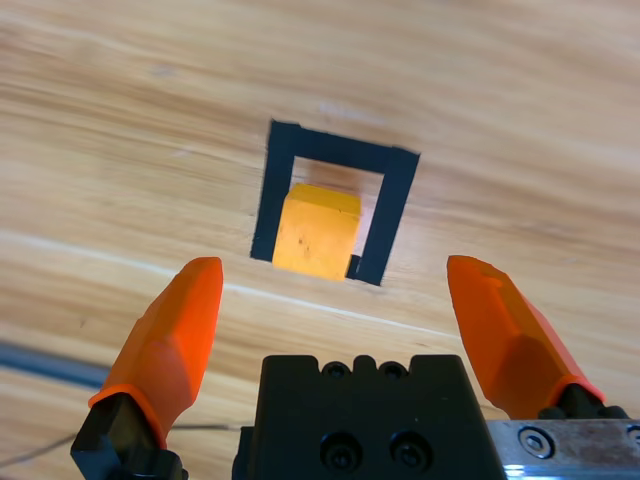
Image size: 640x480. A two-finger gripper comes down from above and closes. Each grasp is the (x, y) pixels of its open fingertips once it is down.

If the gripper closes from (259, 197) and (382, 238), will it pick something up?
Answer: Yes

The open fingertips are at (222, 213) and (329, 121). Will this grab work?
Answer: No

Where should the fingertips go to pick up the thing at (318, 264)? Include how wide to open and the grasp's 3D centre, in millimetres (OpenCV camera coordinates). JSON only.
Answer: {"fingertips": [[269, 210], [371, 236]], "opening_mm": 63, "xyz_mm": [0, -15, 234]}

